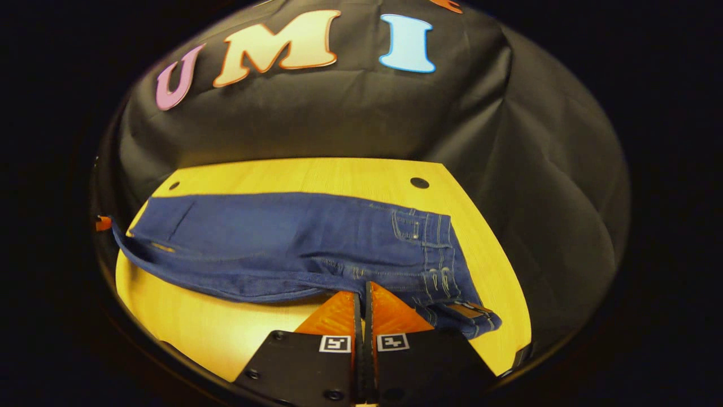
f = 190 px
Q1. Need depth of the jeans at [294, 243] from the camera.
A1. About 27.5 cm

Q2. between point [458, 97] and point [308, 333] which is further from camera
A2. Point [458, 97]

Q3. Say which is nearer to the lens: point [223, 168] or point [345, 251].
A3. Point [345, 251]

